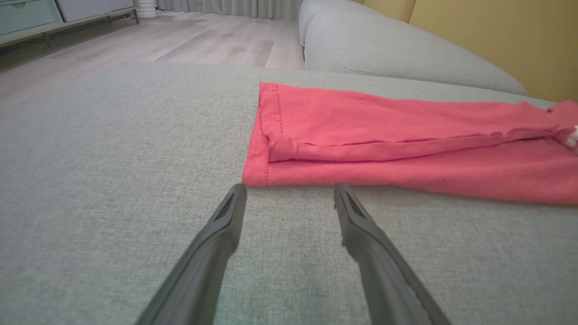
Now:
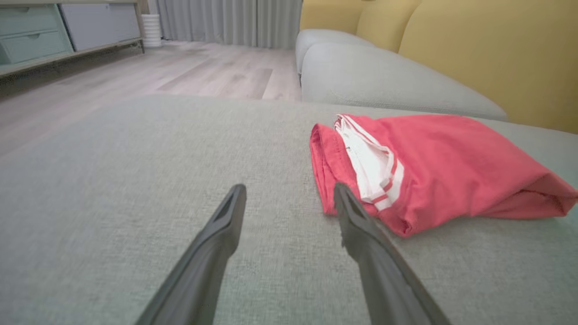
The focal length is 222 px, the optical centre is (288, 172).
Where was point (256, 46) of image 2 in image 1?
[257, 16]
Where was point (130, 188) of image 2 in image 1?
[107, 161]
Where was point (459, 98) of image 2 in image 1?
[478, 70]
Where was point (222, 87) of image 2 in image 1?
[221, 60]
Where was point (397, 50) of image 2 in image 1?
[408, 20]
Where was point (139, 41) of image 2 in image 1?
[132, 12]
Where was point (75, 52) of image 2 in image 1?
[64, 23]
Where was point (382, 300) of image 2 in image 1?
on the gripper
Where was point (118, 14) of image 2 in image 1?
out of view
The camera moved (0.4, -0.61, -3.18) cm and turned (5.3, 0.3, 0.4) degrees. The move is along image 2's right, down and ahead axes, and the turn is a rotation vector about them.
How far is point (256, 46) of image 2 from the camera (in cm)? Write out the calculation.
Match in image 1: (257, 16)
Lens distortion: small
Without the rotation = (257, 16) rotated by (-5.3, -0.3, -0.4) degrees = (257, 45)
Disparity in x = 257 - 256 = 1 px, too small to triangulate
Depth ~ 323.6 cm
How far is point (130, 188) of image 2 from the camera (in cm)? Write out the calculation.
Match in image 1: (107, 161)
Lens distortion: small
Without the rotation = (107, 161) rotated by (-5.3, -0.3, -0.4) degrees = (105, 183)
Disparity in x = 105 - 130 = -25 px
Pixels from centre = 105 - 288 = -183 px
Depth = (focal length * move right - pixels from centre * move ahead) / disparity = (222 * 0.4 - (-183) * (-3.18)) / (-25) = (88.8 - 581.94) / (-25) = -493.14 / (-25) = 19.7 cm
